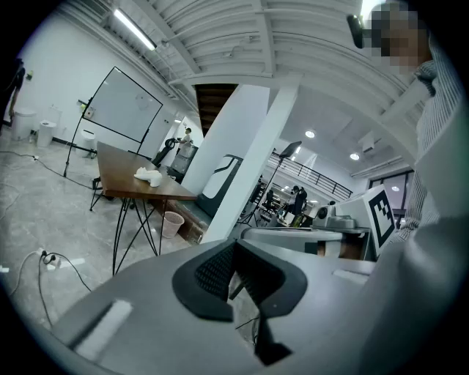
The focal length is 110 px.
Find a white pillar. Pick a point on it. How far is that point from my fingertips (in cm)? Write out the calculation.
Where the fingertips would meet: pixel (241, 237), depth ≈ 11.0 cm
White pillar: pixel (251, 168), depth ≈ 115.2 cm
Forward = object depth - fingertip depth = 115.2 - 11.0 = 104.2 cm
Right of the fingertips ≈ 17.9 cm
Down from the fingertips ≈ -24.0 cm
Straight-line distance = √(forward² + right² + down²) = √(104.2² + 17.9² + (-24.0)²) = 108.4 cm
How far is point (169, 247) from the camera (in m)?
1.07
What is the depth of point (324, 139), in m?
3.79
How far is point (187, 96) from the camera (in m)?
2.73
